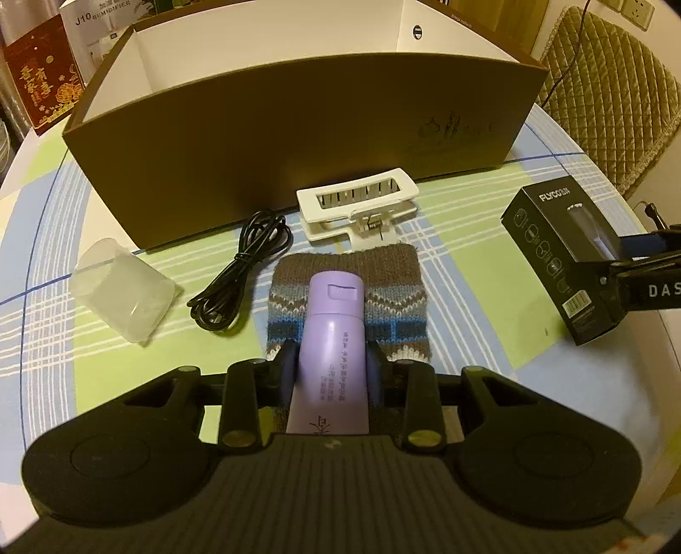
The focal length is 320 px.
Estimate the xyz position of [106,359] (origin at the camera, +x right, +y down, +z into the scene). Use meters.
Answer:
(-0.157, 0.061, 0.173)

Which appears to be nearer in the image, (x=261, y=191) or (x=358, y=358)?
(x=358, y=358)

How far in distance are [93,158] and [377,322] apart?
0.18 metres

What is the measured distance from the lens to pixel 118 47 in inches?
7.35

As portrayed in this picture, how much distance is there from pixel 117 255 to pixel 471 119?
0.29 metres

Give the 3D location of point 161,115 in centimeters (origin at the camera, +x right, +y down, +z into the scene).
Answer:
(-8.7, -7.9, 13.1)

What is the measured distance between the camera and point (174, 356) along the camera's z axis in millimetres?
179

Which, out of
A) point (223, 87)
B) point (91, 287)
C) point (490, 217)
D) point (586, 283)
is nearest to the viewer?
point (223, 87)

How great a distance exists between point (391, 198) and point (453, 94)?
0.285 ft

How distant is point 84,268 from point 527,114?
0.40 metres

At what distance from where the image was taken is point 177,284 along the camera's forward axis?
205 mm

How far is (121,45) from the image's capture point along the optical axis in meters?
0.19

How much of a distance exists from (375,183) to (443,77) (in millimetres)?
90

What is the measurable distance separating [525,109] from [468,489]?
0.919ft

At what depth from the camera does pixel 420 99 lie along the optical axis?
0.18 metres

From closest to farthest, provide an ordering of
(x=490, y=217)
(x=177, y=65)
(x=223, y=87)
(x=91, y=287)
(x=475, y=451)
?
(x=475, y=451), (x=223, y=87), (x=91, y=287), (x=490, y=217), (x=177, y=65)

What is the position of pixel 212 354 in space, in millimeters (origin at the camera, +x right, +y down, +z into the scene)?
(-74, 52, 182)

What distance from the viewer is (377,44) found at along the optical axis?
0.35 m

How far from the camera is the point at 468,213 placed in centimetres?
24.5

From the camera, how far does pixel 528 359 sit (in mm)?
183

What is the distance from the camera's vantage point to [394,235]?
0.730 ft

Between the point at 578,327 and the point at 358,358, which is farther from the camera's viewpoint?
the point at 578,327

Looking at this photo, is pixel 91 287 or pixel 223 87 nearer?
pixel 223 87
